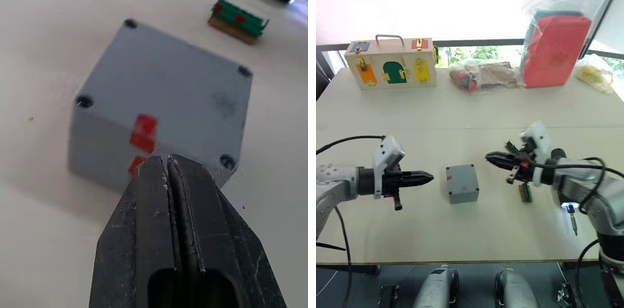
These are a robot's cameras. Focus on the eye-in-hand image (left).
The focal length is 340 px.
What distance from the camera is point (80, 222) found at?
17.2 cm

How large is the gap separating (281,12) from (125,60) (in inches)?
9.91

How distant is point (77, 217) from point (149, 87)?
0.075m

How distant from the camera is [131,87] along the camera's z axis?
0.154m

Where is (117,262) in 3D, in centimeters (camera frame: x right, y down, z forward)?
(-0.7, 2.0, 6.3)

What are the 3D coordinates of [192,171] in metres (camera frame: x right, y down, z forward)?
(0.009, 0.004, 0.080)

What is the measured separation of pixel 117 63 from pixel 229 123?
61 millimetres

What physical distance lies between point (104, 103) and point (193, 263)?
97mm

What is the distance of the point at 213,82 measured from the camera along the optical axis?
0.177 metres

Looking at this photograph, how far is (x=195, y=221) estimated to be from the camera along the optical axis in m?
0.066

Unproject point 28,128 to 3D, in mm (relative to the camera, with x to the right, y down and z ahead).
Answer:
(-73, -15, 192)

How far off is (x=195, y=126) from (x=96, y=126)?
46 millimetres

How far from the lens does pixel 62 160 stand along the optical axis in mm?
187

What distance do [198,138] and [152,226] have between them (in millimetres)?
94

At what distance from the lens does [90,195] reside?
0.593ft

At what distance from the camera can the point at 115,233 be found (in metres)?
0.069

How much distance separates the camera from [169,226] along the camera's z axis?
66mm

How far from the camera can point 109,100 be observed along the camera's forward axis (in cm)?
14.6
